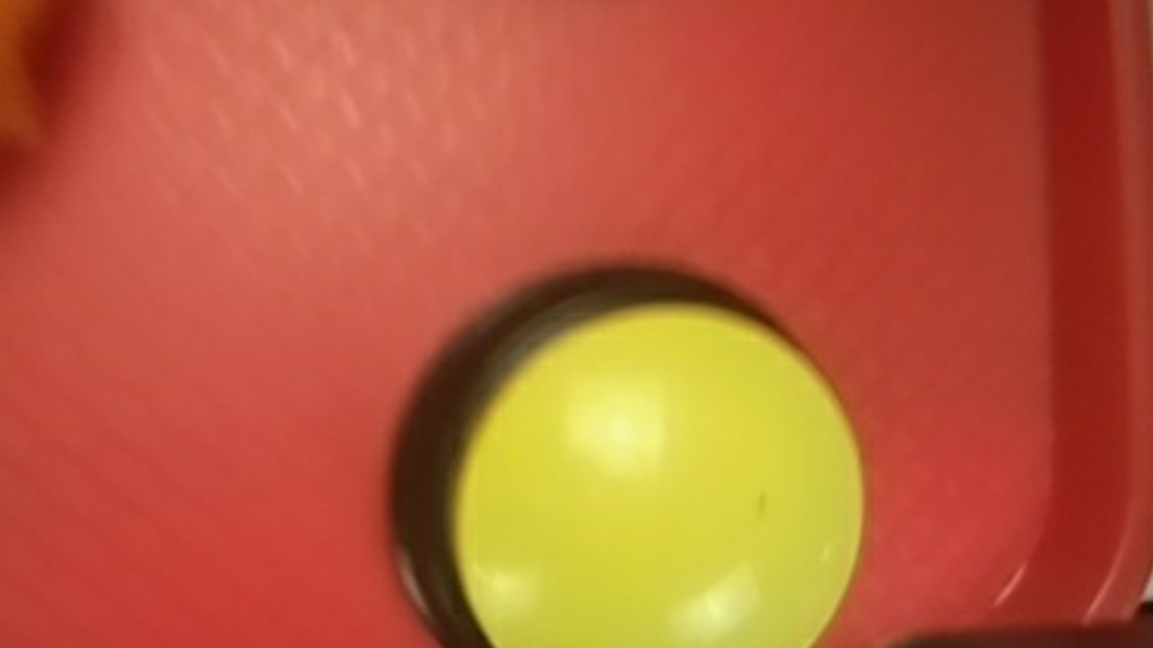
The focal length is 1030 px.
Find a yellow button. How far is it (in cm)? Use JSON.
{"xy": [661, 485], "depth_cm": 16.9}
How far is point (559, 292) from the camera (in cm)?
18.7
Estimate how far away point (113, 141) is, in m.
0.186
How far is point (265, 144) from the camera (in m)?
0.190
